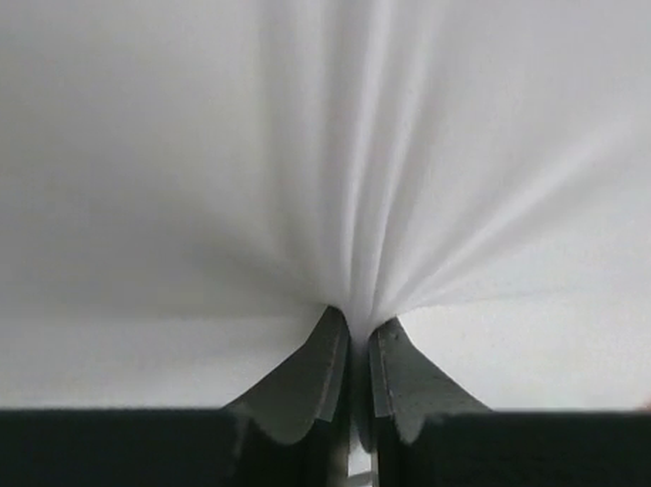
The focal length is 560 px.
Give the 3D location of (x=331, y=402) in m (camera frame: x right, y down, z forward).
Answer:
(0.001, 0.023, 0.082)

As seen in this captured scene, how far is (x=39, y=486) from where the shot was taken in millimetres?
32

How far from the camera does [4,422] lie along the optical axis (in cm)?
3.6

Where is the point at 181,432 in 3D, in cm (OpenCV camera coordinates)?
(-0.9, 1.2, 3.4)

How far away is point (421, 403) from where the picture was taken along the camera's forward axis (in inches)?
3.07

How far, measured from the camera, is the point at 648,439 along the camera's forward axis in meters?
0.031

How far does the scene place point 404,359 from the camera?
3.88 inches

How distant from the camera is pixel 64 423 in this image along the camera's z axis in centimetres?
3.6

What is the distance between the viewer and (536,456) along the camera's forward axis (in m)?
0.031

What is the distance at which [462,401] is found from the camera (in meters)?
0.079

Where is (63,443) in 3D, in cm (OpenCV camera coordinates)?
(-1.6, 1.2, 3.4)

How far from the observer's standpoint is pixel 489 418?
3.4 cm
